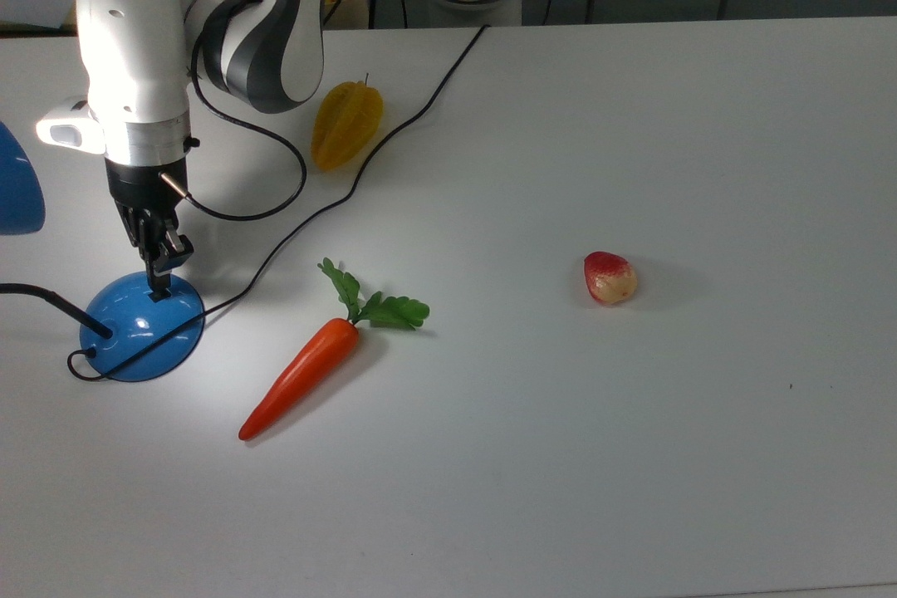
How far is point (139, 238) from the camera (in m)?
0.808
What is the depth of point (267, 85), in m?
0.704
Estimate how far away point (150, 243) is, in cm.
79.6
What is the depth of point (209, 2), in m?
0.703
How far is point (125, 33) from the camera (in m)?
0.634
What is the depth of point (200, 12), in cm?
70.0
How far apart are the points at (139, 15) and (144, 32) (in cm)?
1.5
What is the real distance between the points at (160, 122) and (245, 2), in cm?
14.0
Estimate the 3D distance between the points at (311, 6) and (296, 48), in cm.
4.7
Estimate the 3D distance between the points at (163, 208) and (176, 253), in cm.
4.8
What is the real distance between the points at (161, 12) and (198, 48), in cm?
6.4
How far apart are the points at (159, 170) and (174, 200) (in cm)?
3.3
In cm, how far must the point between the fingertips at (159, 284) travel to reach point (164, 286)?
1.5
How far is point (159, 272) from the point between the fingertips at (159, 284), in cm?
3.3
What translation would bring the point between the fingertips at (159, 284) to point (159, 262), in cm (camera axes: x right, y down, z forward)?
2.8, -2.3, -5.7
